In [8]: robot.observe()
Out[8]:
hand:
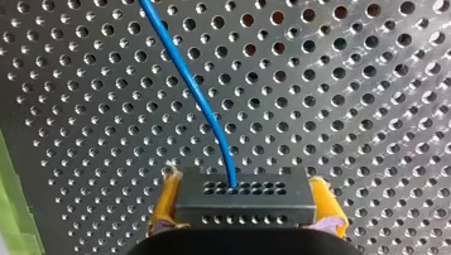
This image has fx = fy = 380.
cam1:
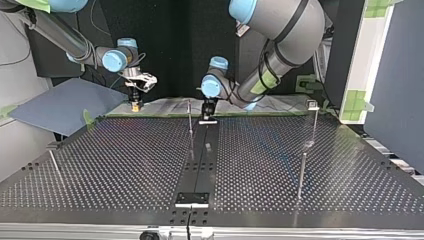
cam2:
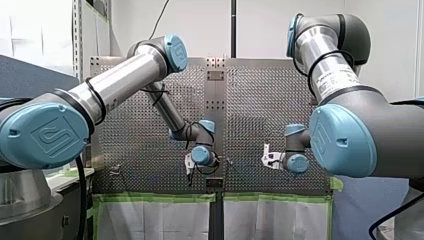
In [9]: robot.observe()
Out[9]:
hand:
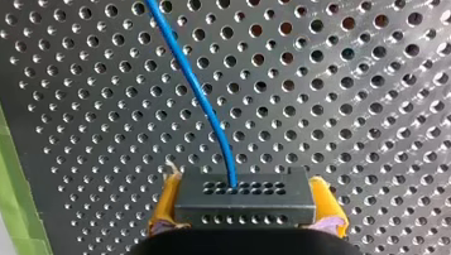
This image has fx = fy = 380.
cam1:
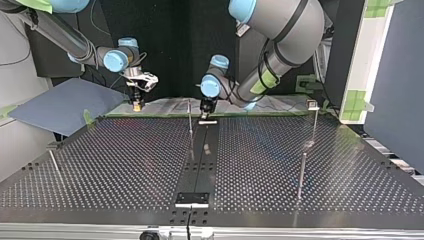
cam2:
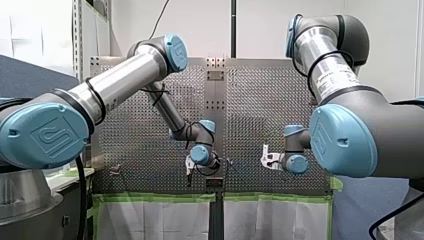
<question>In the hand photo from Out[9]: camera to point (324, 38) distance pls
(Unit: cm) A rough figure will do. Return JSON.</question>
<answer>{"answer_cm": 25}</answer>
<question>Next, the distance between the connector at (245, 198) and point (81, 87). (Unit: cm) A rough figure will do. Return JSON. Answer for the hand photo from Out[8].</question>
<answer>{"answer_cm": 22}</answer>
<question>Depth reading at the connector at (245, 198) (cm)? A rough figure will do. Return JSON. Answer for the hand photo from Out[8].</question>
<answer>{"answer_cm": 12}</answer>
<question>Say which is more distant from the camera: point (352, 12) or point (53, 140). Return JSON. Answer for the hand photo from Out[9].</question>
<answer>{"answer": "point (53, 140)"}</answer>
